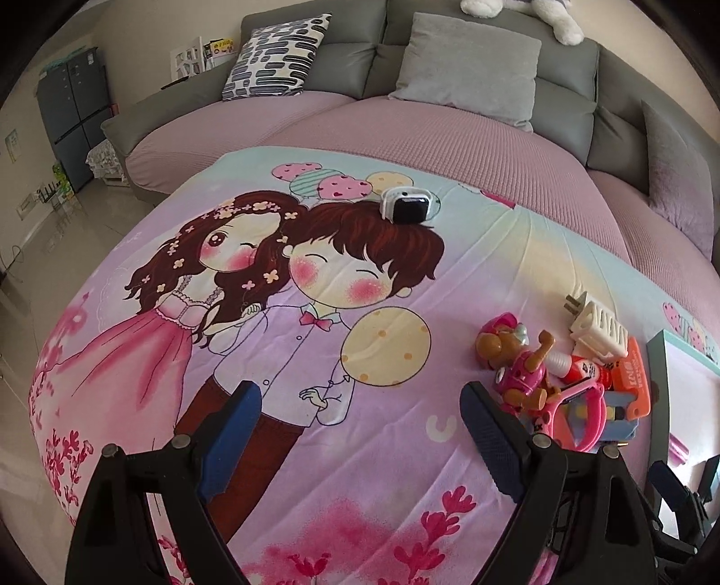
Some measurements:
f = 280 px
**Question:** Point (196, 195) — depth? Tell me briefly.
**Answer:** The camera is 12 in from point (196, 195).

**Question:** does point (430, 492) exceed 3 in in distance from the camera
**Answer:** Yes.

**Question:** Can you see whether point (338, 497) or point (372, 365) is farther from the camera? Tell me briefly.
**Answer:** Point (372, 365).

